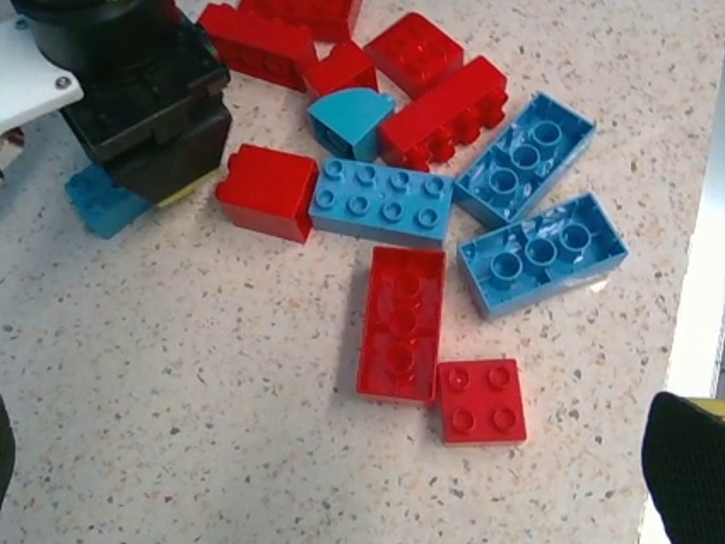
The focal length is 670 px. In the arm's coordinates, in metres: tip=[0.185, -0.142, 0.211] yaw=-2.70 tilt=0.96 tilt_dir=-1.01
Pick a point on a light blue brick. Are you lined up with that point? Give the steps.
Light blue brick: pixel (544, 141)
Spot straight below the gripper: (407, 500)
Offset right in the picture ≈ 0.072 m
Offset up in the picture ≈ 0.154 m
Picture right, in the arm's axes = (cos(yaw), sin(yaw)) = (cos(-2.70), sin(-2.70)) = (-0.904, -0.427)
Picture up, in the arm's axes = (-sin(yaw), cos(yaw)) = (0.427, -0.904)
Move = offset right × picture right + offset up × picture up = 0.072 × (-0.904, -0.427) + 0.154 × (0.427, -0.904) = (0.001, -0.170) m
New position = tip + move = (0.185, -0.142) + (0.001, -0.170) = (0.186, -0.312) m
Distance to move = √(0.001² + (-0.170)²) = 0.170 m
Lined up (within 0.02 m)? 0.170 ≥ 0.02, so no
